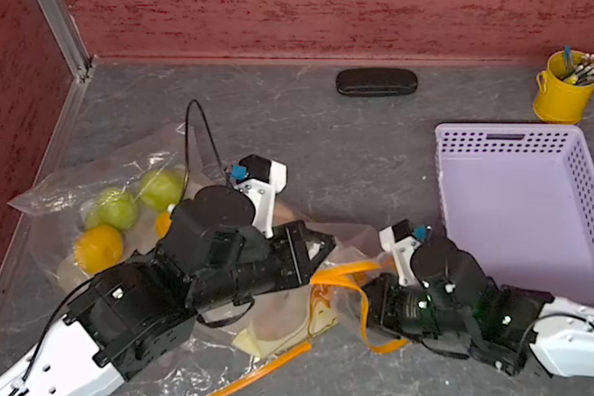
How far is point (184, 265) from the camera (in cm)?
51.5
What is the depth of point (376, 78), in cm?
118.1
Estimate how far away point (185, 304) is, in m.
0.522
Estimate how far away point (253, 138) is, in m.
1.112
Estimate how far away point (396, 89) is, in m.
1.164
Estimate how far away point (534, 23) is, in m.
1.177
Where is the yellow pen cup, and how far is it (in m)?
(563, 92), 1.075 m
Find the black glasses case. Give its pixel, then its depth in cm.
(359, 79), 118.1 cm
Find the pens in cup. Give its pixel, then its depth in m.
(580, 68), 0.997 m
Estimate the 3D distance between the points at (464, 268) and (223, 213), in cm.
27.6
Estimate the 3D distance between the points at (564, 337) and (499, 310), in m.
0.095
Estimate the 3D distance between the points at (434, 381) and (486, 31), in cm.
67.4
